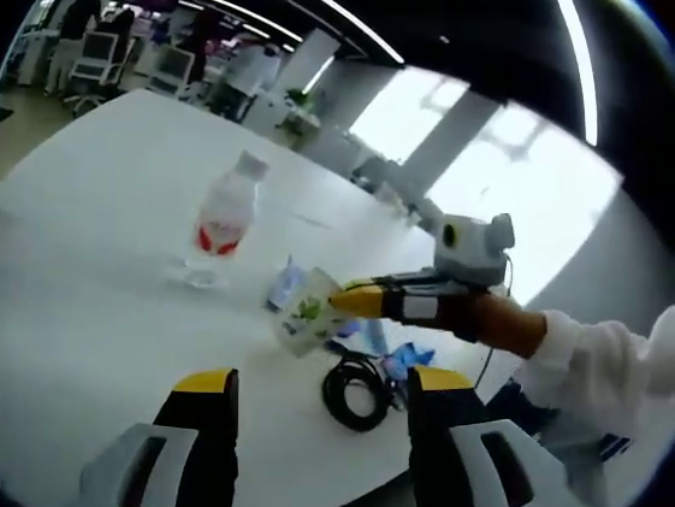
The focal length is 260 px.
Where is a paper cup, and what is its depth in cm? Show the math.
Location: (307, 320)
Endpoints: (291, 297), (335, 335)
Apparent size = √((335 − 291)² + (335 − 297)²) = 58 px
Real size ≈ 5.8 cm
Distance = focal length × real size ÷ apparent size = 260 × 5.8 ÷ 58 = 26.0 cm
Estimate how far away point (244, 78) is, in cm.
202.6
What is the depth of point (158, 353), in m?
0.21
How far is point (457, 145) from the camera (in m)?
2.50
